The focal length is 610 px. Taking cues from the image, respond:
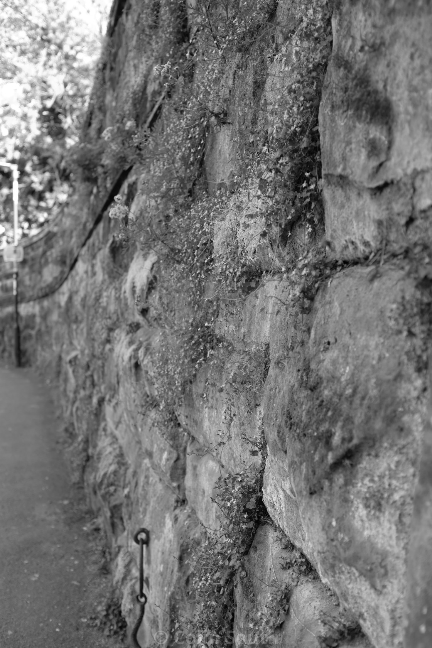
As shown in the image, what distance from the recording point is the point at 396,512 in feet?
4.86

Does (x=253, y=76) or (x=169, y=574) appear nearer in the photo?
(x=253, y=76)

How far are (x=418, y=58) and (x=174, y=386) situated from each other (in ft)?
8.05

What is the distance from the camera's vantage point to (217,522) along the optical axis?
3.01 meters

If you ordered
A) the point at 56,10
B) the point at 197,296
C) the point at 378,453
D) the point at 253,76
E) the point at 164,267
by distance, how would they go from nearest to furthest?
1. the point at 378,453
2. the point at 253,76
3. the point at 197,296
4. the point at 164,267
5. the point at 56,10

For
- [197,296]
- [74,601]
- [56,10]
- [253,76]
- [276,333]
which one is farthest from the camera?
[56,10]

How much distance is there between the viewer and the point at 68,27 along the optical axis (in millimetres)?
11703

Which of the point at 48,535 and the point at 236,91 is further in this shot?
the point at 48,535

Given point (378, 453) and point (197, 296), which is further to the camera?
point (197, 296)

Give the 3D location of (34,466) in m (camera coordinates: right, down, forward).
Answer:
(-2.14, 1.69, 7.18)

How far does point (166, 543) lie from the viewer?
3686 millimetres

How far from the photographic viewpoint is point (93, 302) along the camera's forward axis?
7.01 meters

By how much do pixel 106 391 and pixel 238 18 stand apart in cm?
408

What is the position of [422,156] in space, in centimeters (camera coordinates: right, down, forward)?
(49, -39, 144)

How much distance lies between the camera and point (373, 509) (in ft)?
5.08

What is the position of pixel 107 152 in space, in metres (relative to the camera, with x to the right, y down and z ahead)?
(-1.08, -1.71, 6.07)

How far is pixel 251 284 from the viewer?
2.73 m

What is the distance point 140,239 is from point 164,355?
951mm

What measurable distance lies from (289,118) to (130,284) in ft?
9.42

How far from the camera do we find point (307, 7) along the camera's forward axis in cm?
222

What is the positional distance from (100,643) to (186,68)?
404cm

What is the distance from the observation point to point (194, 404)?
11.1 ft

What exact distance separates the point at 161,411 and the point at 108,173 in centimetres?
326
